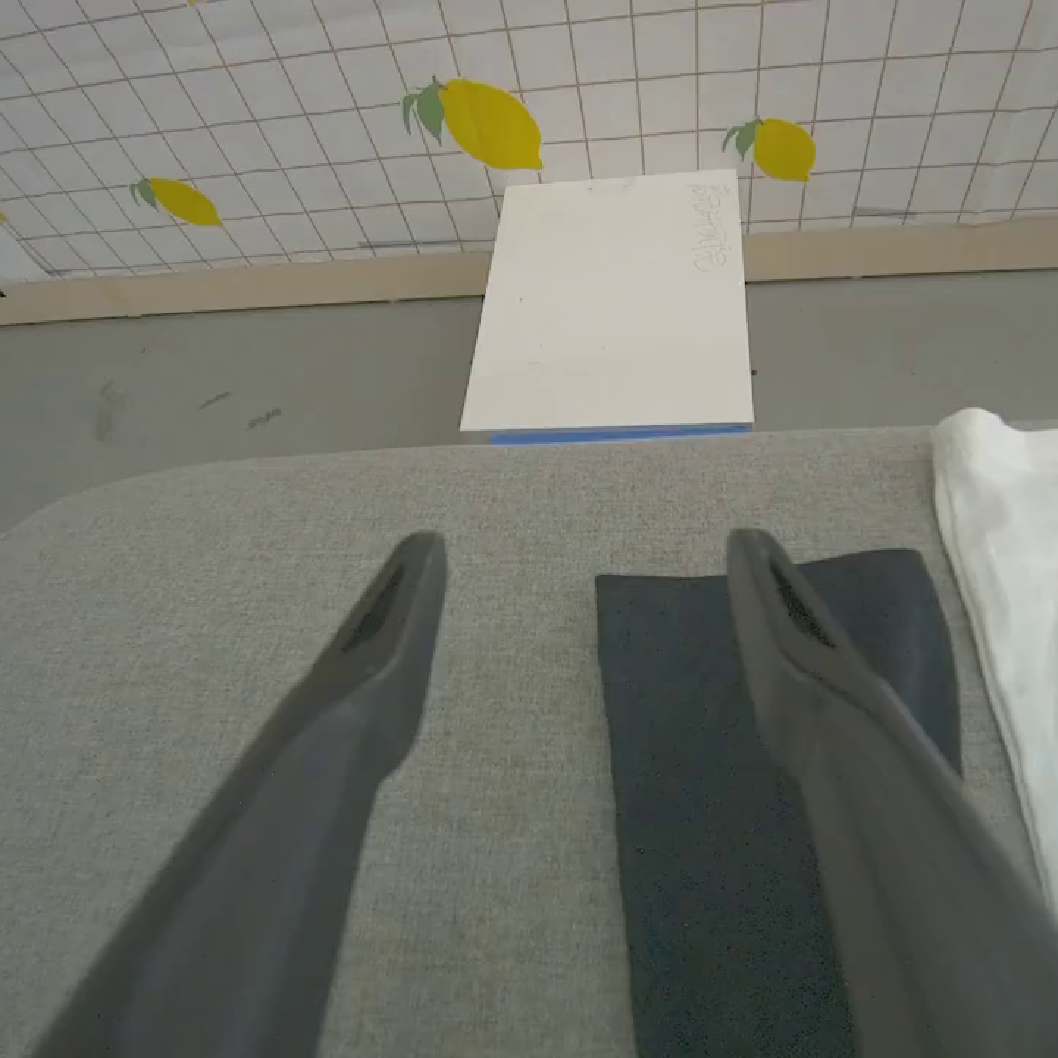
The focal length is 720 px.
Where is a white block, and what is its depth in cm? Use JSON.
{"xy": [612, 328], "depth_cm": 59.7}
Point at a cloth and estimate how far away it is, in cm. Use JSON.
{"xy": [735, 979], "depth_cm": 16.9}
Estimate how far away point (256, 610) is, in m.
0.258
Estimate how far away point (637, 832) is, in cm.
19.1
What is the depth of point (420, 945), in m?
0.187
